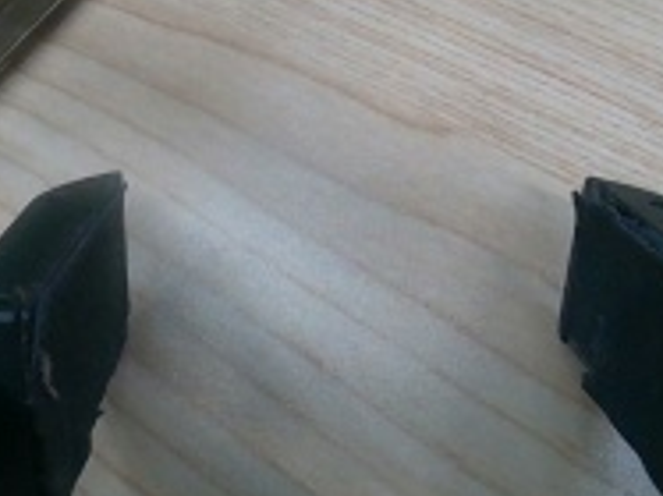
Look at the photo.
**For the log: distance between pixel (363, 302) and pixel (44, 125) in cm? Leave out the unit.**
5.7

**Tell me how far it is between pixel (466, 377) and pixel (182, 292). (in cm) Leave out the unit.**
4.0

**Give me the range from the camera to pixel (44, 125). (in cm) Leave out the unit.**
11.8

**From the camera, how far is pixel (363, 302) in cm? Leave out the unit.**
10.9

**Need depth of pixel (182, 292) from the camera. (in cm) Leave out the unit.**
10.8

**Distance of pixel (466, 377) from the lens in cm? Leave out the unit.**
10.6

